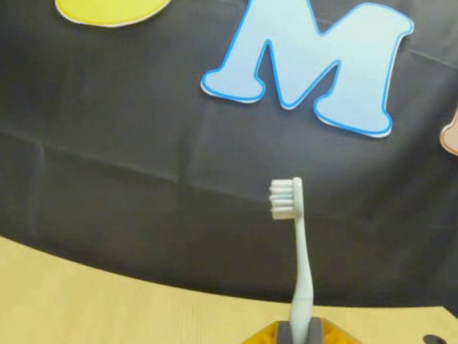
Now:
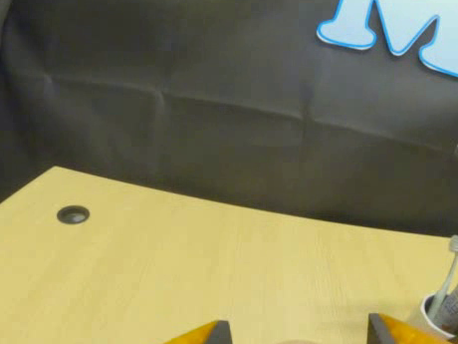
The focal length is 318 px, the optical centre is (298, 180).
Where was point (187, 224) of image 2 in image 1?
[46, 290]
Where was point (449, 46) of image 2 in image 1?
[349, 96]
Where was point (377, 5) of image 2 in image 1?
[271, 50]
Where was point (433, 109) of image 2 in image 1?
[328, 169]
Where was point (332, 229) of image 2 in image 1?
[205, 304]
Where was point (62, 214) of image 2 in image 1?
out of view
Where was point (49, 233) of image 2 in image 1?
out of view
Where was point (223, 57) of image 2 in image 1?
[101, 108]
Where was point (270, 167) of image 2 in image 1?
[146, 231]
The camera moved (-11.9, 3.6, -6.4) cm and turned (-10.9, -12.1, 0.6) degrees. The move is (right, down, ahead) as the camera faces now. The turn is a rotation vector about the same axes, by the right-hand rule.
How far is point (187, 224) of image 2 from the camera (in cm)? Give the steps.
In image 1: (46, 290)
Lens distortion: too large to triangulate
Depth ≈ 53.8 cm
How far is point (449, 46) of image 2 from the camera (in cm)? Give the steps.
In image 1: (349, 96)
Lens distortion: too large to triangulate
Depth ≈ 64.1 cm
